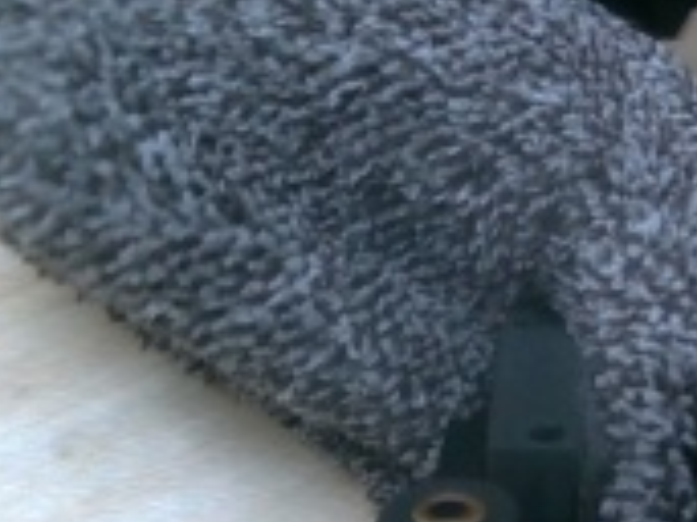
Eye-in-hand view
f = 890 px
Question: In the actual world, the point at column 169, row 103 is how far from the point at column 222, row 519, in cm?
Answer: 5 centimetres

Question: Next, the distance between the point at column 377, row 250 and the point at column 46, row 369. Use cm.
Answer: 5 centimetres

Question: Depth of the point at column 344, row 519 from the viewer, in cm?
Answer: 11 centimetres

Question: Looking at this photo, what's the depth of the point at column 46, row 369, in cm?
Answer: 12 centimetres

Question: Where along the depth axis is the point at column 491, row 99, counting from the camera, in cm?
Answer: 9 centimetres

Question: Out of the point at column 222, row 519 and the point at column 169, row 103, which one is the farther away?
Answer: the point at column 222, row 519

Question: Need depth of the point at column 377, row 250 from the camera. Use cm.
Answer: 9 centimetres

Question: The point at column 446, row 271 is less than 6.3 centimetres from camera, true? (yes/no)
Answer: no

